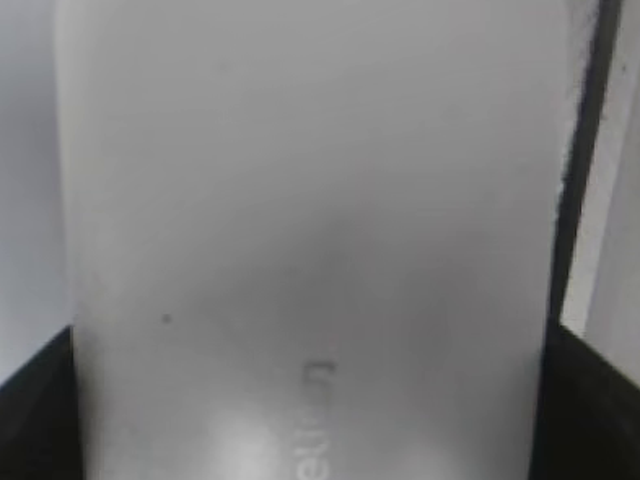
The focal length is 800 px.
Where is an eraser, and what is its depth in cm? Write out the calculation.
Location: (305, 171)
Endpoints: (70, 263), (549, 263)
Apparent size = 549 − 70 = 479 px
Real size ≈ 6.0 cm
Distance = focal length × real size ÷ apparent size = 800 × 6.0 ÷ 479 = 10.0 cm
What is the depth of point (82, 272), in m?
0.10
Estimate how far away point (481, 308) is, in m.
0.10
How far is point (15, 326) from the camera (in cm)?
13.3
